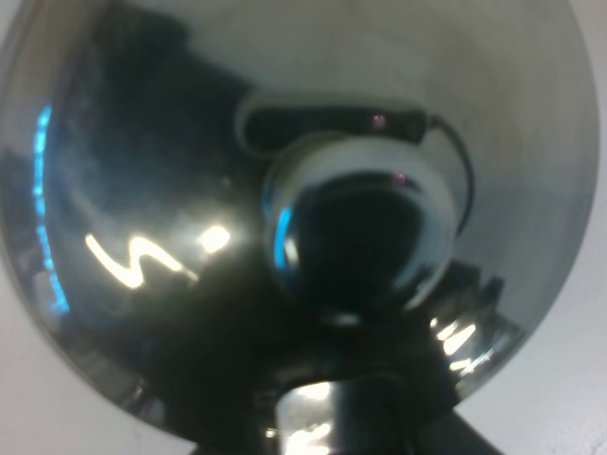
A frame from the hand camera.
Operator: Let me know how far beyond the point at <103, 442> the point at <563, 390> sits along the viewing direction.
Robot: Approximately 0.038m
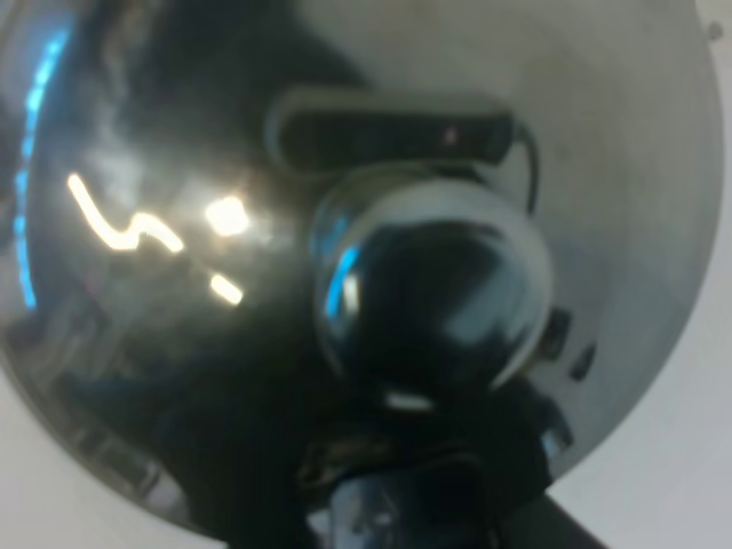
Operator: Let me know how far beyond the point at <108, 510> the point at <683, 432> sits along the viewing direction.
Robot: Approximately 0.037m
